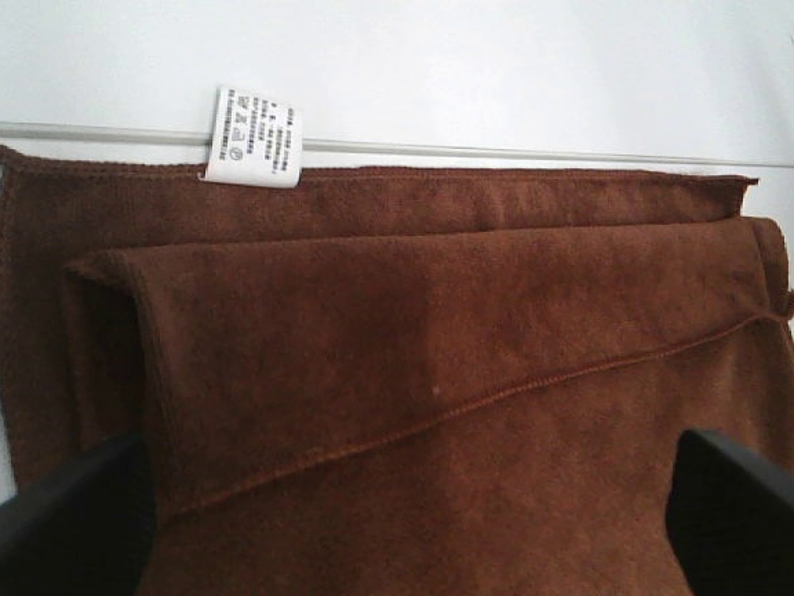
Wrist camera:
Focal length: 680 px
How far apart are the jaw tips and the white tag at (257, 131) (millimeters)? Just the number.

131

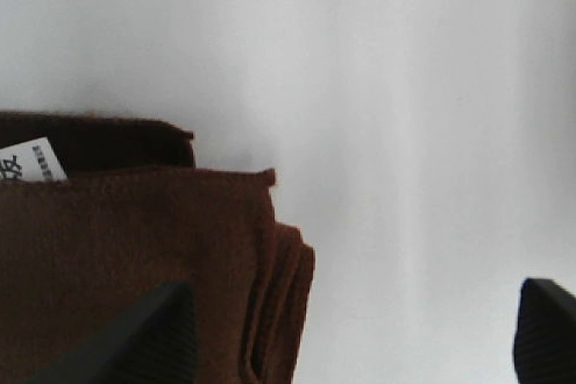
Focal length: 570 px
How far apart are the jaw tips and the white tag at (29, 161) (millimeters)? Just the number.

117

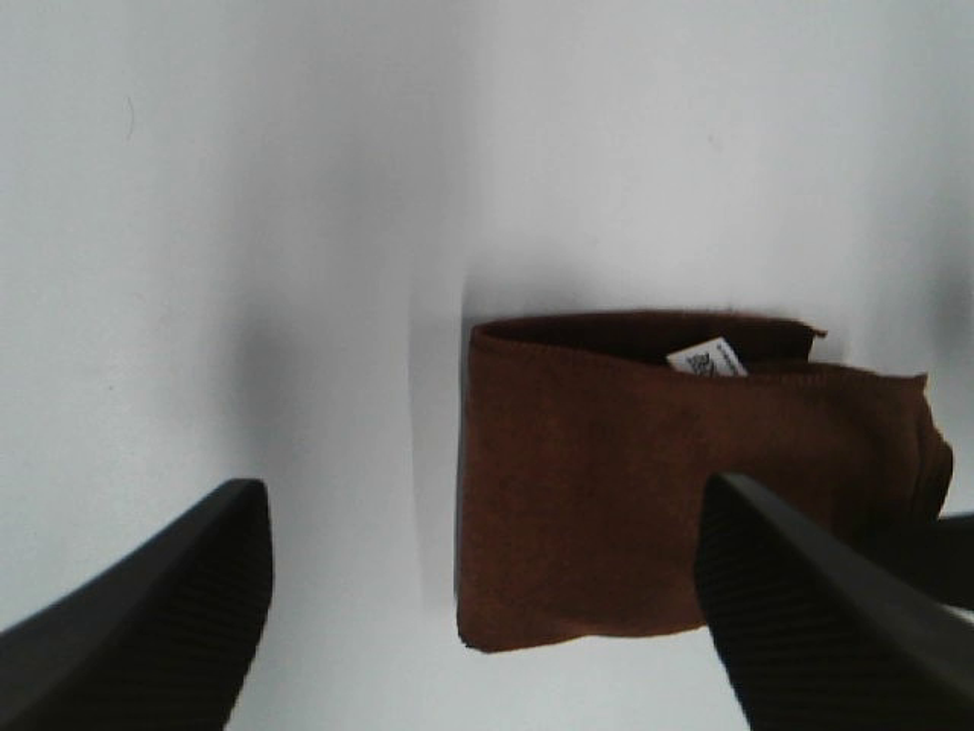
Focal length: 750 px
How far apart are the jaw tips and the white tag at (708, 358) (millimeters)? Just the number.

183

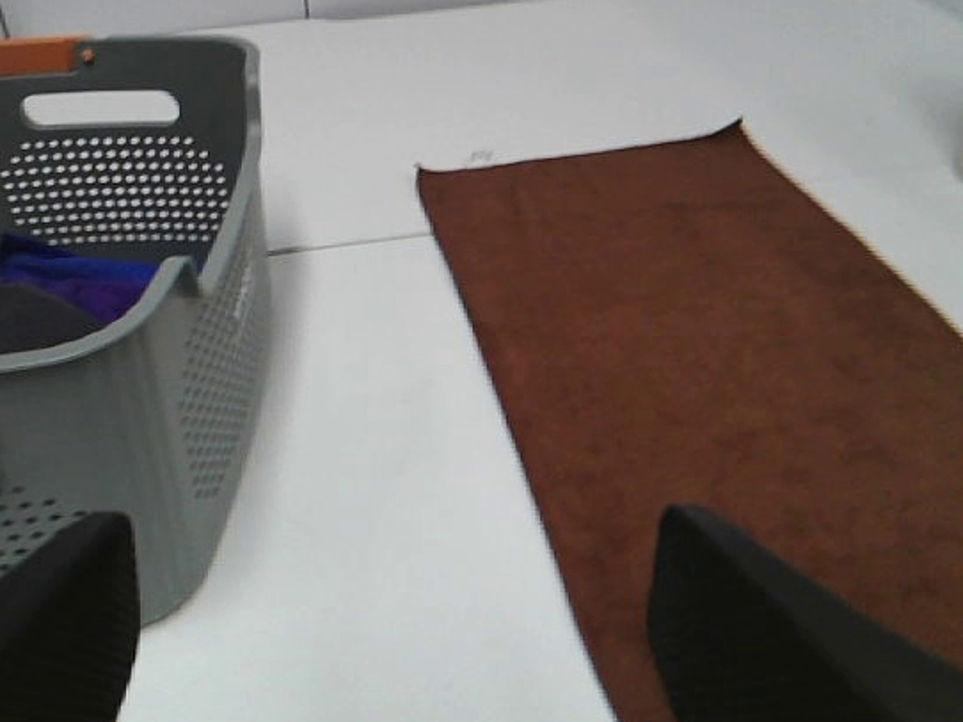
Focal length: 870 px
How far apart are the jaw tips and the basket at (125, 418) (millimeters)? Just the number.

277

